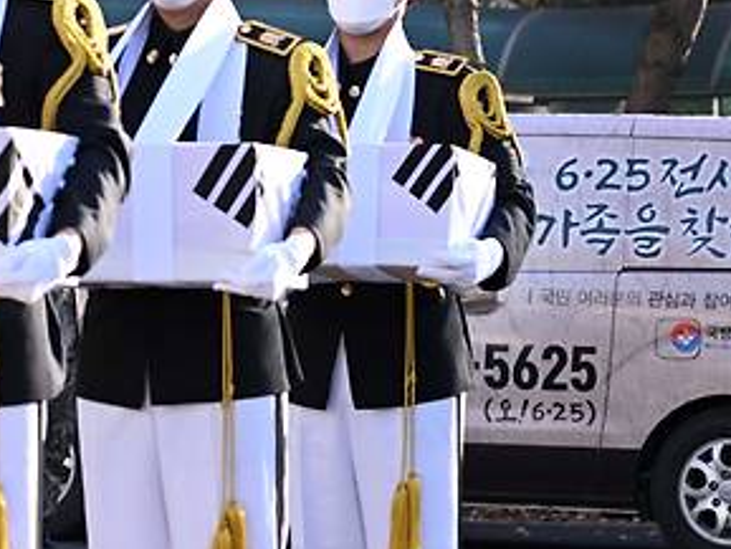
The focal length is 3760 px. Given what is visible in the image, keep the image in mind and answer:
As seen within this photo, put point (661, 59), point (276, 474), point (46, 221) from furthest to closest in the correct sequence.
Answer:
1. point (661, 59)
2. point (276, 474)
3. point (46, 221)

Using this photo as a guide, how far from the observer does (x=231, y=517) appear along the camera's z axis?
8.58m

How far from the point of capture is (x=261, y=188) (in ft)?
27.3

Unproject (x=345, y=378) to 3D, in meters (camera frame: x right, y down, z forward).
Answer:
(-0.05, 0.27, 9.67)

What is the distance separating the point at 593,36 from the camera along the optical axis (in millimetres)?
29295

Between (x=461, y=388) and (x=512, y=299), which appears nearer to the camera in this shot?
(x=461, y=388)

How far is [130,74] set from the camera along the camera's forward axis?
8.75 metres

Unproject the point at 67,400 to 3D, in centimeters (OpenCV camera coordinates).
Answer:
(-122, 52, 1534)

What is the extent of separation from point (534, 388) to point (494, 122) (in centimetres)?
691

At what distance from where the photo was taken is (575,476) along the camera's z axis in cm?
1675

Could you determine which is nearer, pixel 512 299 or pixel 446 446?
pixel 446 446

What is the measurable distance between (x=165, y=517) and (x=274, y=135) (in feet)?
3.05

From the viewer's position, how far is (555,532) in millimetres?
18976

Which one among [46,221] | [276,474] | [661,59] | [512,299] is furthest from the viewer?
[661,59]

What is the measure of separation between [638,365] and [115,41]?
26.7ft

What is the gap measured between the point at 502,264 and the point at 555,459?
711cm

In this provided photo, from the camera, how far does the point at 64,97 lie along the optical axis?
7.69 metres

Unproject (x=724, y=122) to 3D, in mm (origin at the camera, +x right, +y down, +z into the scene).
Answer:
(1592, -673, 16694)

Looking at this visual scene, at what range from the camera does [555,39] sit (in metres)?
29.3

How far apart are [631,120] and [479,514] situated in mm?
2537

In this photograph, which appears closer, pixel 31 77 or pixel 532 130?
pixel 31 77

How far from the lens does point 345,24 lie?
32.1ft

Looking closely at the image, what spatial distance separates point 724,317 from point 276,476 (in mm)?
7973
